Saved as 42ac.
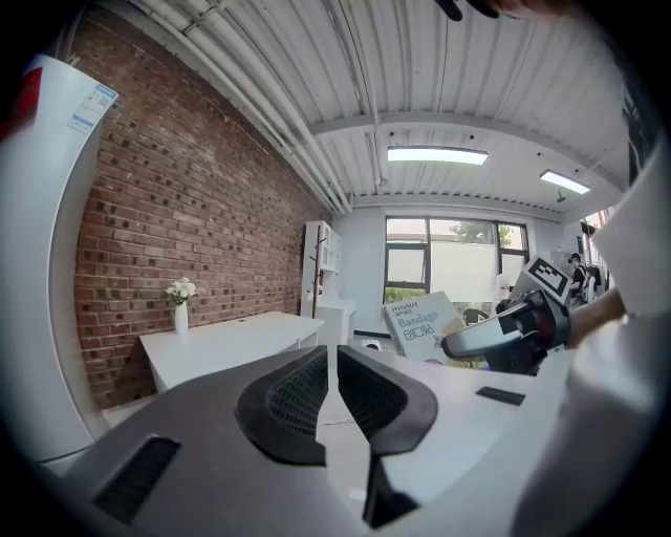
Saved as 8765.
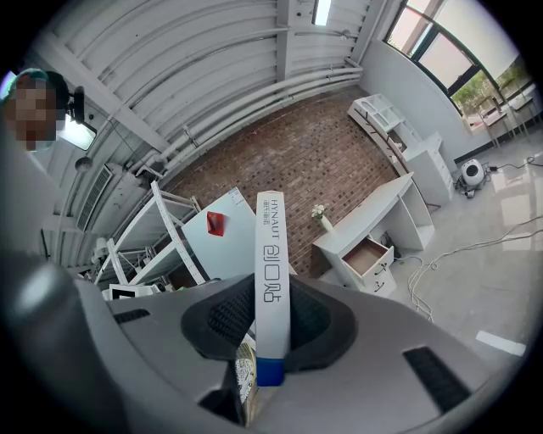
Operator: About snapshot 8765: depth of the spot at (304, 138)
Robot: 1.55 m
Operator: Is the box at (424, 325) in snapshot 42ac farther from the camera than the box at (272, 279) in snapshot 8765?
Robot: yes
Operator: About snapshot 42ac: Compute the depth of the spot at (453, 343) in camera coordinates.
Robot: 0.12 m
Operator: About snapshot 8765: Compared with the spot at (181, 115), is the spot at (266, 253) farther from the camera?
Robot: no
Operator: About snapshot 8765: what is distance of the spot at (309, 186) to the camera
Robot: 1.47 m
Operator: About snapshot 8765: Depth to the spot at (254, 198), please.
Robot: 1.46 m
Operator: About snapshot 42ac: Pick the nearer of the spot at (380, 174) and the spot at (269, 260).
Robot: the spot at (269, 260)
